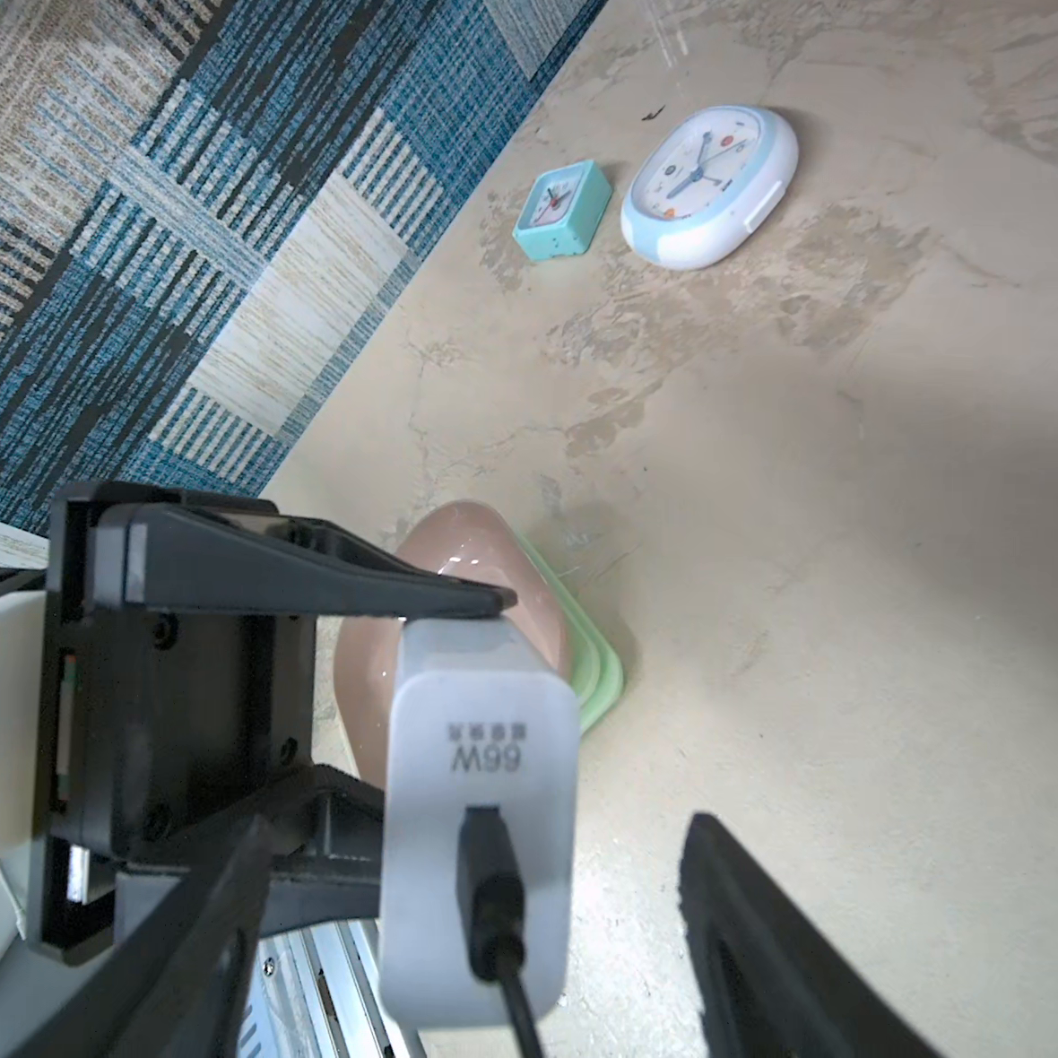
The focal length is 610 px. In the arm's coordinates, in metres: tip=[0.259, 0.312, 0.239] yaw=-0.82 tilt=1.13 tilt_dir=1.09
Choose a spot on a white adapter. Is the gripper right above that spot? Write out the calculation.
White adapter: at (481, 727)
Spot straight below the gripper: (479, 859)
Offset right in the image ≈ 0.010 m
Offset up in the image ≈ 0.015 m
Image right, in the arm's axes = (cos(yaw), sin(yaw)) = (cos(-0.82), sin(-0.82)) = (0.682, -0.731)
Image up, in the arm's axes = (-sin(yaw), cos(yaw)) = (0.731, 0.682)
Move = offset right · image right + offset up · image up = 0.010 · (0.682, -0.731) + 0.015 · (0.731, 0.682) = (0.018, 0.003) m
Target = tip + move = (0.259, 0.312) + (0.018, 0.003) = (0.277, 0.315) m
Distance to move = √(0.018² + 0.003²) = 0.018 m
Lined up (within 0.02 m)? 0.018 < 0.02, so yes
